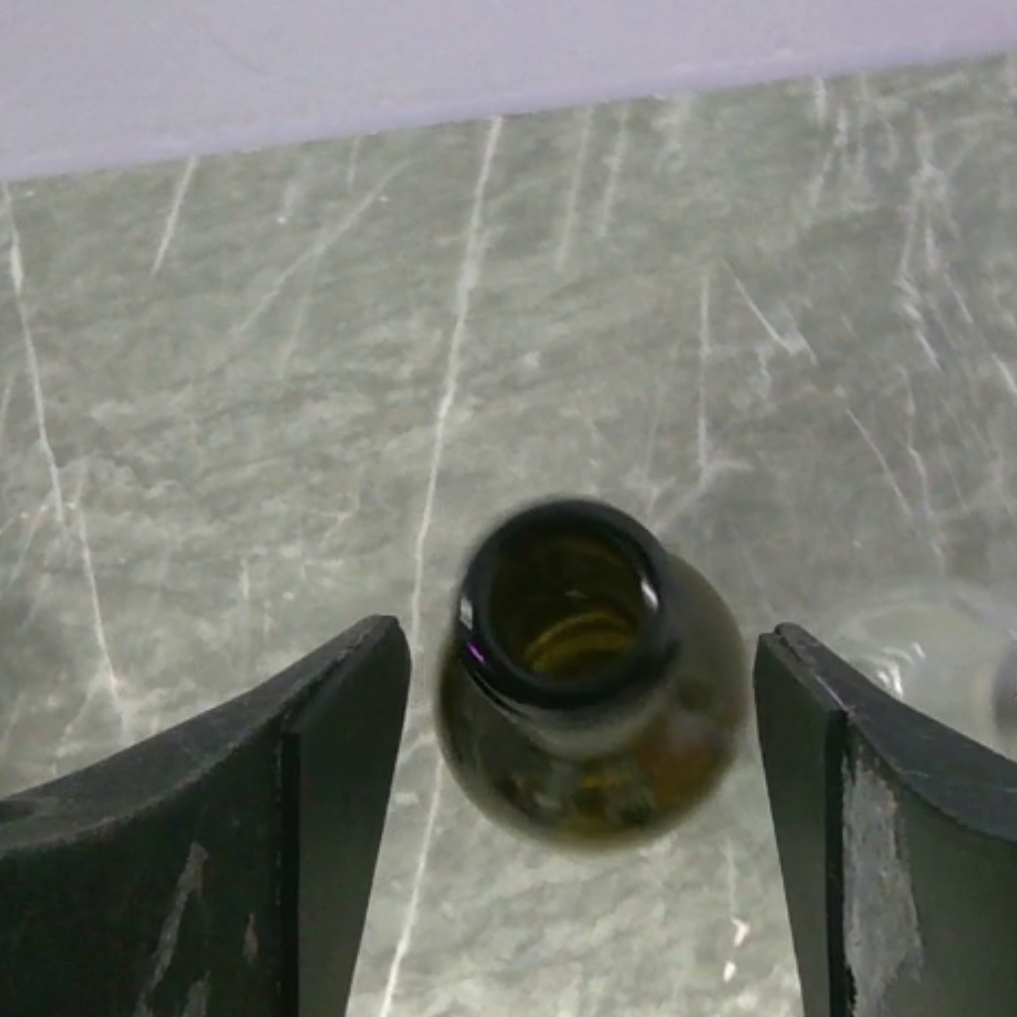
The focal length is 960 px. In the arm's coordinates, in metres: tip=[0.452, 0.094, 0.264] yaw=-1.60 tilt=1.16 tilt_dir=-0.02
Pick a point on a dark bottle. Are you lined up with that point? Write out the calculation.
Dark bottle: at (539, 689)
Where the gripper would land if lowered straight down: (580, 645)
Gap right in the picture: about -0.004 m
Gap up in the picture: about -0.010 m
Picture right, in the arm's axes = (cos(yaw), sin(yaw)) = (cos(-1.60), sin(-1.60)) = (-0.029, -1.000)
Picture up, in the arm's axes = (-sin(yaw), cos(yaw)) = (1.000, -0.029)
Move = gap right * picture right + gap up * picture up = -0.004 * (-0.029, -1.000) + (-0.010) * (1.000, -0.029) = (-0.010, 0.004) m
New position = tip + move = (0.452, 0.094) + (-0.010, 0.004) = (0.442, 0.098) m
Length of the move = sqrt((-0.010)^2 + 0.004^2) = 0.011 m
Lined up (within 0.02 m)? 0.011 < 0.02, so yes
